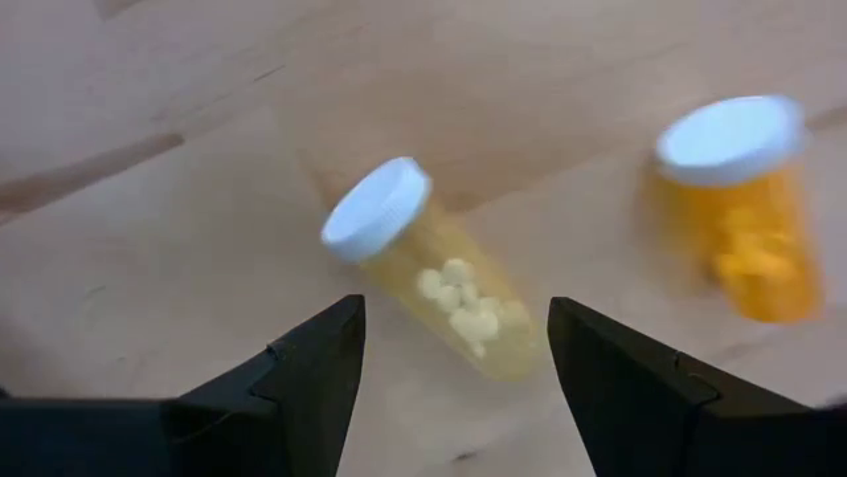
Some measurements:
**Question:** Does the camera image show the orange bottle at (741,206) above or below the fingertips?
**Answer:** Above.

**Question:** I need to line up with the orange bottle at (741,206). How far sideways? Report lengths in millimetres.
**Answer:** 74 millimetres right.

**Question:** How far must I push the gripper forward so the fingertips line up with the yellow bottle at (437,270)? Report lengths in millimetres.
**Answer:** 13 millimetres.

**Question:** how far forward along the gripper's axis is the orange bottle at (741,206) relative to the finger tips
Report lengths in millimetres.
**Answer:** 13 millimetres.

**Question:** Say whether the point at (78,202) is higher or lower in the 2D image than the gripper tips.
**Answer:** Higher.

